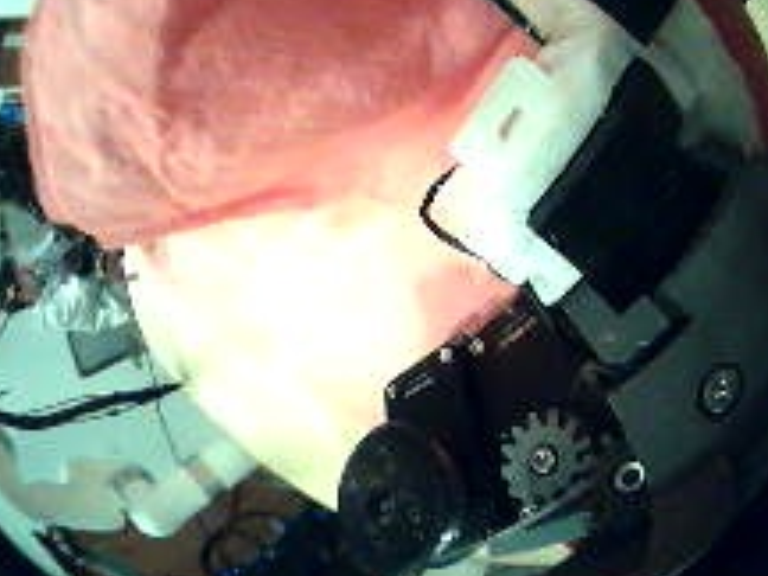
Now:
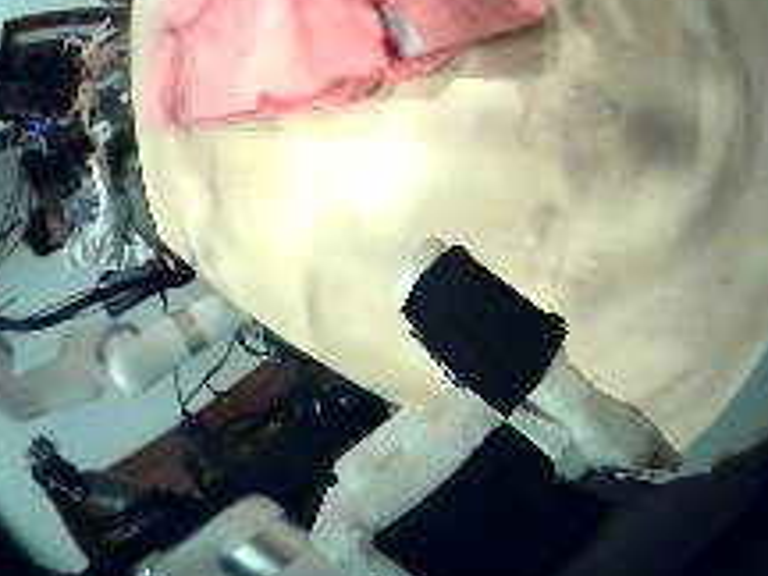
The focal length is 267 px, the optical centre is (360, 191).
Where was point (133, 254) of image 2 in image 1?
[107, 318]
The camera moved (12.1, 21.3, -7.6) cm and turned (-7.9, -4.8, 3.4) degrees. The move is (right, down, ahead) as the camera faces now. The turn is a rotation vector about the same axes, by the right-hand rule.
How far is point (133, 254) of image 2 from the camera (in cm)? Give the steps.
Match in image 1: (107, 318)
Lens distortion: too large to triangulate
Depth by eye ≈ 124.1 cm
